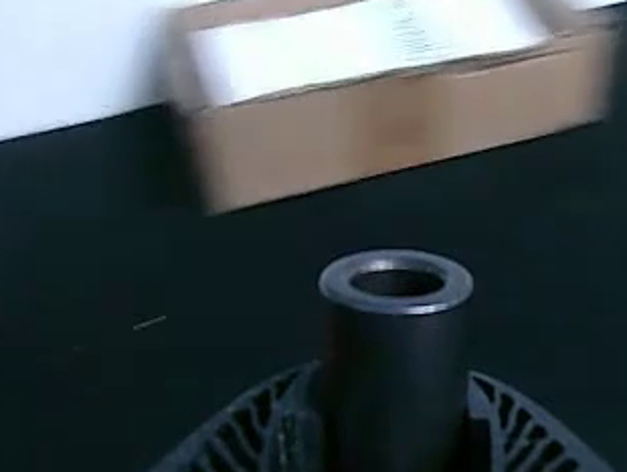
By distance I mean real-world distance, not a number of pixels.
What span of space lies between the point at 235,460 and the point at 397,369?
2.2 cm

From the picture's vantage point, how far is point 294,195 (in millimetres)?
406

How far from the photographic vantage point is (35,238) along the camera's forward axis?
399 millimetres

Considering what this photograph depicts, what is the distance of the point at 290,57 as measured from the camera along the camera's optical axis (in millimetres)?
421

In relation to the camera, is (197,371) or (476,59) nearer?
(197,371)

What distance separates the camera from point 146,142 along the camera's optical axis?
17.72 inches

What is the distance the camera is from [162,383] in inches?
12.78

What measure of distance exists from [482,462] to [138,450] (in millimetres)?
204

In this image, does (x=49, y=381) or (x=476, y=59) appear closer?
(x=49, y=381)

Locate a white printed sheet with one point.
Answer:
(375,29)

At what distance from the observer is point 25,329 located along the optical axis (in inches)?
13.96

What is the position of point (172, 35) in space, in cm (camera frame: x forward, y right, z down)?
(46.2, -6.7, -9.8)

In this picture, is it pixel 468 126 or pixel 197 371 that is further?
pixel 468 126

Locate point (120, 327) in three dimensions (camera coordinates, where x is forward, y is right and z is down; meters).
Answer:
(0.350, -0.070, 0.034)

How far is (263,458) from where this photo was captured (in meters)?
0.109

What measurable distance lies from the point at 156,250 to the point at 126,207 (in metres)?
0.036

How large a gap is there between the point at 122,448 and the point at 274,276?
91 mm

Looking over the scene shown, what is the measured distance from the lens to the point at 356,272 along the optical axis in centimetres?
12.2

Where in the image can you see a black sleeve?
(395, 294)
